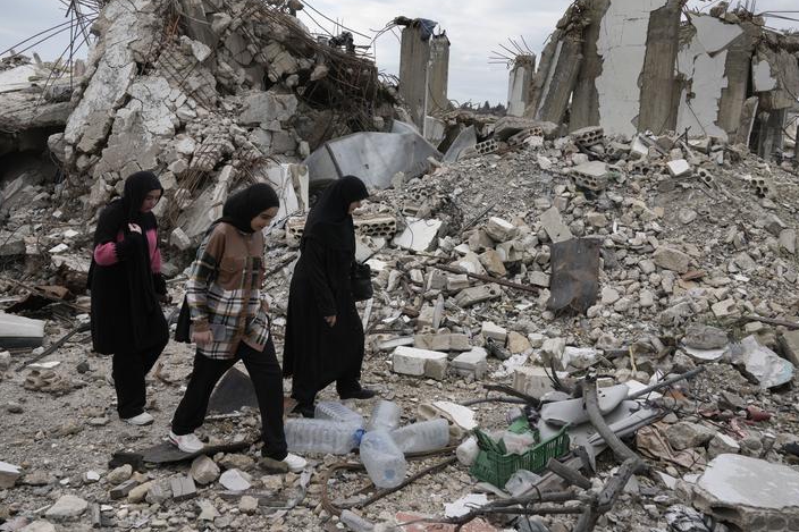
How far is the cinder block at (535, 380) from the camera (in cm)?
444.1
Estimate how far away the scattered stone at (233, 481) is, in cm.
328.6
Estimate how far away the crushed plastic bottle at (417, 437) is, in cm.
368.3
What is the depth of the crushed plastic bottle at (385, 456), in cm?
334.2
